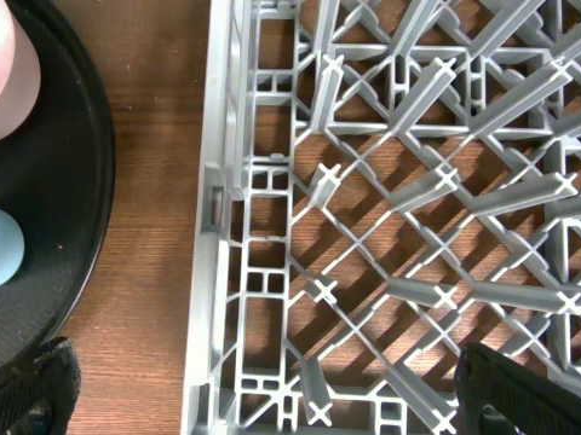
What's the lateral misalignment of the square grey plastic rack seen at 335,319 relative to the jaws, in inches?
1.9in right

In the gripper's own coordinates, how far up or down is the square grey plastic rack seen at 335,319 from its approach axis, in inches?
4.0in down

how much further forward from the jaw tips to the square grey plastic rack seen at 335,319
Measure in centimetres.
14.1cm

